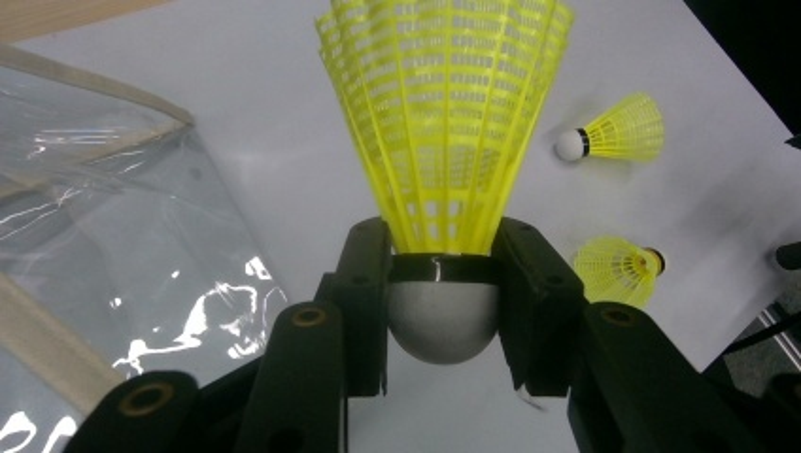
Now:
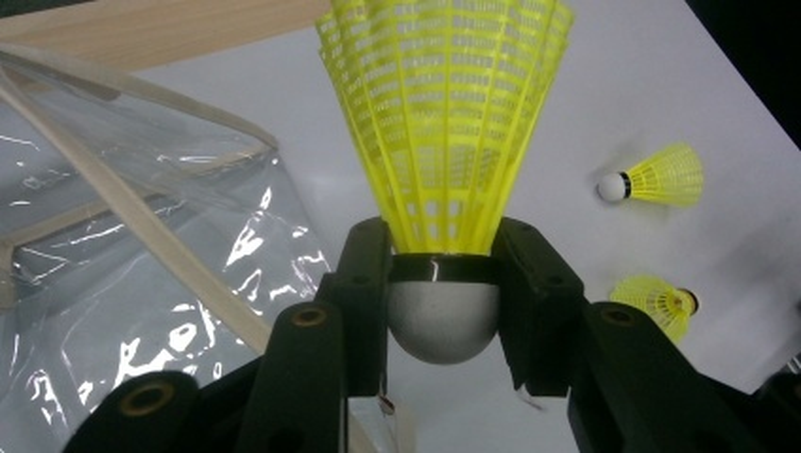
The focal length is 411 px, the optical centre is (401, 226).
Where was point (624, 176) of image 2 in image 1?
[582, 132]
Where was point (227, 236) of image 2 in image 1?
[139, 226]
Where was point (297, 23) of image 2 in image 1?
out of view
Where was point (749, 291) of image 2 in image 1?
[716, 245]
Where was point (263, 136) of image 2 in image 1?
[177, 113]
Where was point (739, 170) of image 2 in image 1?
[702, 120]
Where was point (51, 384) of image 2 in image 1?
out of view
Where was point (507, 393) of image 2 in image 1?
[466, 373]
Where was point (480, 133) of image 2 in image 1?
moved
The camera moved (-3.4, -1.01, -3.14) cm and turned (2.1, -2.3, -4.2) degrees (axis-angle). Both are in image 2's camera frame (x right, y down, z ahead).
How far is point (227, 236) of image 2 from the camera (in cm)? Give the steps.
Same point in image 1: (139, 226)
Lens distortion: small
Corrected for the turn = (139, 226) rotated by (-2.1, 2.3, 4.2) degrees = (162, 223)
Parallax in x = 162 − 227 = -65 px
Pixels from centre = 162 − 401 = -239 px
Depth = (focal length × move right − pixels from centre × move ahead) ÷ parallax = (411 × (-3.4) − (-239) × (-3.14)) ÷ (-65) = (-1397.4 − 750.46) ÷ (-65) = -2147.86 ÷ (-65) = 33.0 cm
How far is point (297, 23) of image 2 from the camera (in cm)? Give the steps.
Same point in image 1: out of view, so can't triangulate
Depth by eye ≈ 38.9 cm
